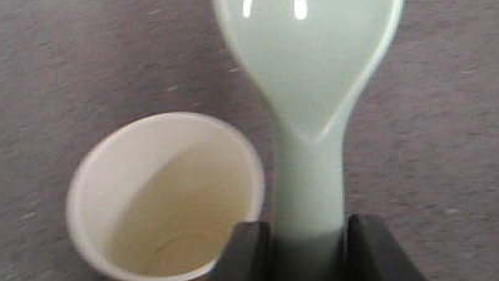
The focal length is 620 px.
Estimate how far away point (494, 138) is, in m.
0.469
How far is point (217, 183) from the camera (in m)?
0.347
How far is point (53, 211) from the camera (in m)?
0.412
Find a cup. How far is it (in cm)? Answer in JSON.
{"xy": [161, 193], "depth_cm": 36.2}
